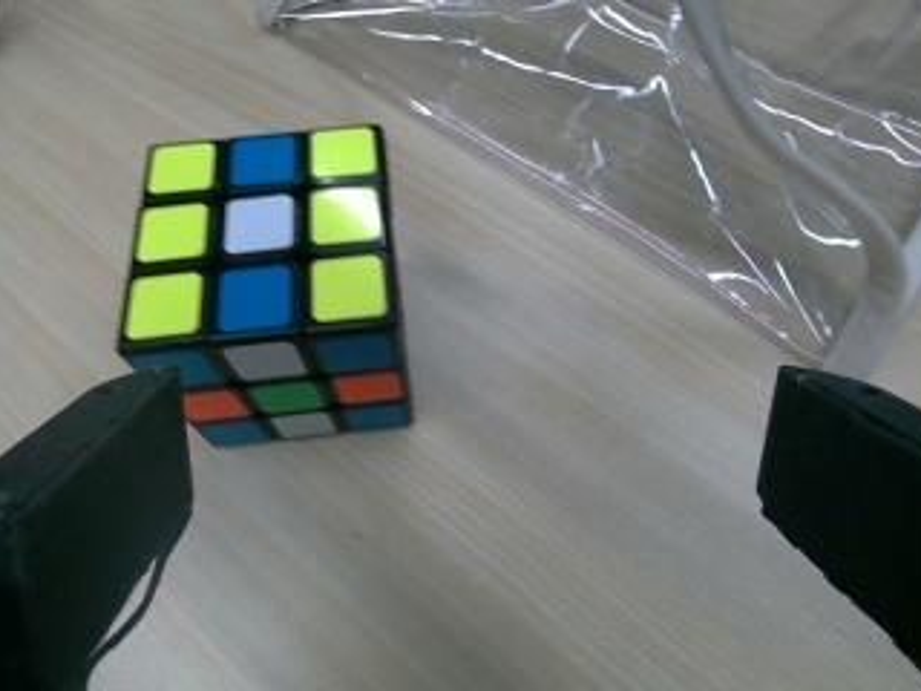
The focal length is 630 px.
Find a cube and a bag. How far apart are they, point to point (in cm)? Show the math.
Cube: pixel (263, 272), depth ≈ 12.8 cm
Bag: pixel (700, 159), depth ≈ 21.1 cm
Difference in the image plane ≈ 13.6 cm
Depth difference = 21.1 - 12.8 = 8.3 cm
Distance = √(difference in the image plane² + depth difference²) = √(13.6² + 8.3²) = 15.9 cm
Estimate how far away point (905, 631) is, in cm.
6.8
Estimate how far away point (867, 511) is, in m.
0.07
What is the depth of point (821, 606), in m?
0.14
